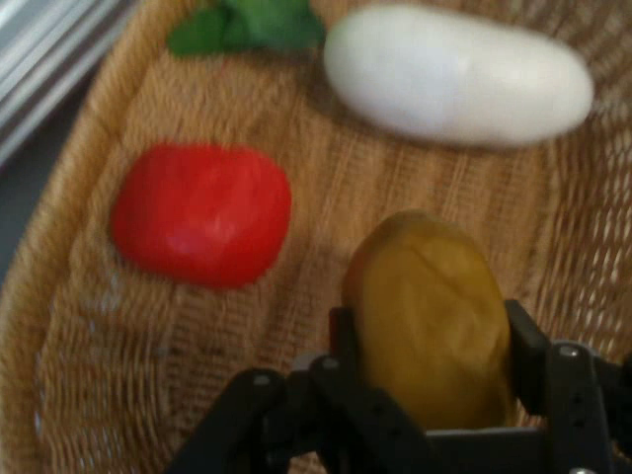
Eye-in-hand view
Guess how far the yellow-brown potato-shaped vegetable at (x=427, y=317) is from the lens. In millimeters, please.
158 mm

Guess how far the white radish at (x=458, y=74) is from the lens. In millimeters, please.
269 mm

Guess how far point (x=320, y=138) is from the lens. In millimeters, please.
311 mm

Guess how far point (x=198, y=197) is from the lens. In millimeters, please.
248 mm

